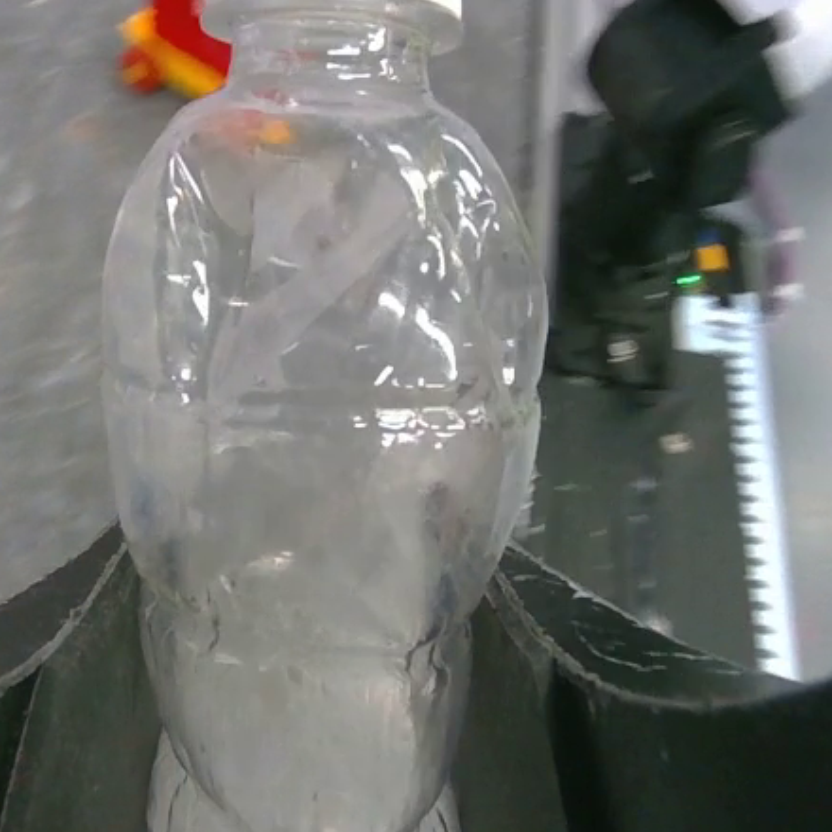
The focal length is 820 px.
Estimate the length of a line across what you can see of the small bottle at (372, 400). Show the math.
True size ≈ 5.0 cm
Edge pixels: (104, 400), (537, 400)
Size in pixels = 537 − 104 = 433 px
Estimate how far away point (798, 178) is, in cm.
52.2
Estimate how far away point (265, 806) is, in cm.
9.4
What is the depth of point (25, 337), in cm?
40.3
